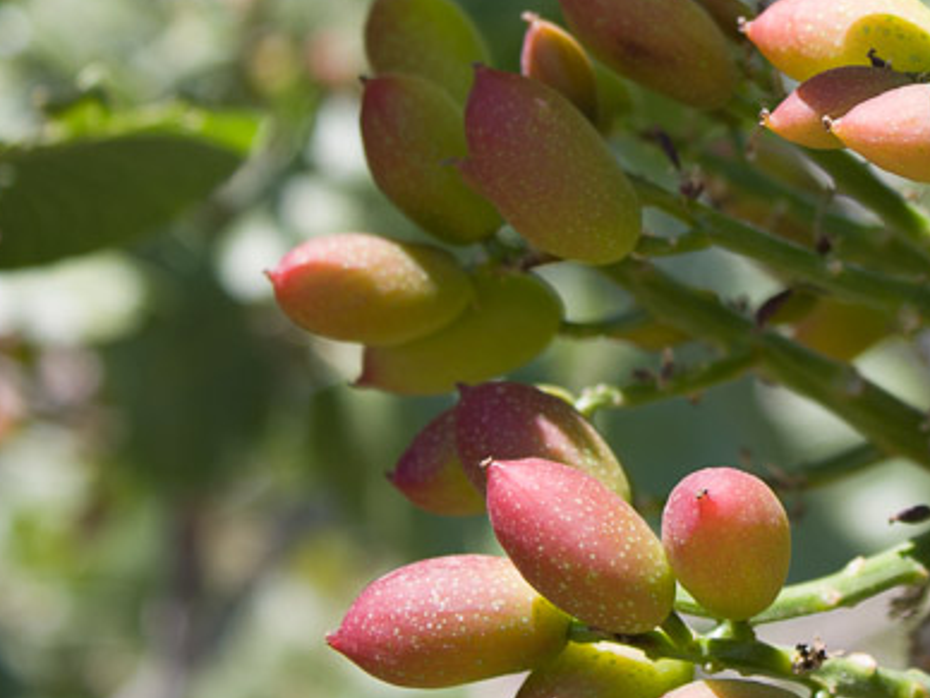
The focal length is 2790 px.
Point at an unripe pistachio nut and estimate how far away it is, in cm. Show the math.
Location: (449, 624)
Opposite edges: (327, 636), (564, 615)
Size in pixels = sqrt((564 - 327)^2 + (636 - 615)^2) = 238 px
Actual size: about 2.0 cm
Distance from the camera = focal length * actual size / size in pixels = 2790 * 2.0 / 238 = 23.4 cm
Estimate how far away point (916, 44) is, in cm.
24.8
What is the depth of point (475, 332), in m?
0.274
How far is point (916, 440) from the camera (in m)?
0.287
